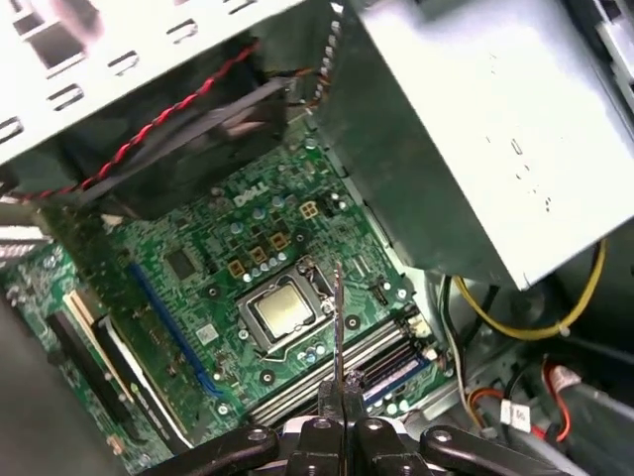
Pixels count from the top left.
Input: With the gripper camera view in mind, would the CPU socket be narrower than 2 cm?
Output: No
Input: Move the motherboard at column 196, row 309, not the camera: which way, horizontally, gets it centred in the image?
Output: Right
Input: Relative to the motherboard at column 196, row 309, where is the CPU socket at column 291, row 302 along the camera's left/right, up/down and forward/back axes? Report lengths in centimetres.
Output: 6.9 cm right; 0.5 cm up; 0.1 cm forward
